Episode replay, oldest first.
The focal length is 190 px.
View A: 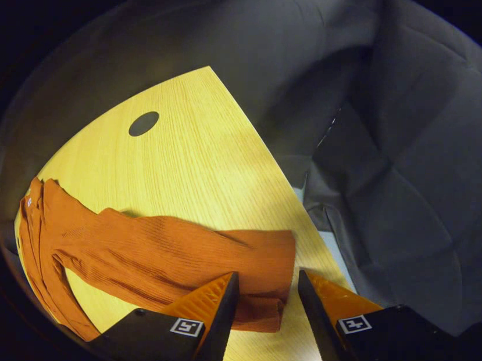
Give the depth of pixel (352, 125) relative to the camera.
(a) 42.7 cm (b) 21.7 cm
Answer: (a) 42.7 cm
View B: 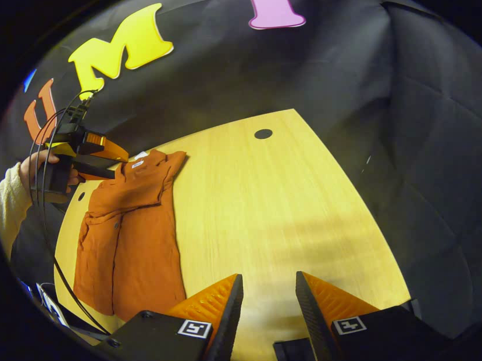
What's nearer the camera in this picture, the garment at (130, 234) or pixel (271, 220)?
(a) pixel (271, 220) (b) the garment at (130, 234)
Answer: (a) pixel (271, 220)
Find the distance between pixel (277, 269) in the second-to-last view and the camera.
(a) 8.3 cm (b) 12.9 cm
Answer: (b) 12.9 cm
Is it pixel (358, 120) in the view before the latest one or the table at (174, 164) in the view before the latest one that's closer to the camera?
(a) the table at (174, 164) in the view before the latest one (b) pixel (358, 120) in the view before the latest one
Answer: (a) the table at (174, 164) in the view before the latest one
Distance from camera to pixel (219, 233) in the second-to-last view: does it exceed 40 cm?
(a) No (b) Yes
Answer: (a) No
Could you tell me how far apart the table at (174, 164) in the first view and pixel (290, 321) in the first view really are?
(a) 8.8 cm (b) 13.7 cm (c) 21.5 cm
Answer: (c) 21.5 cm
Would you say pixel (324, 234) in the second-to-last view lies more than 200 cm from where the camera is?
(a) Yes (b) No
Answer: (b) No
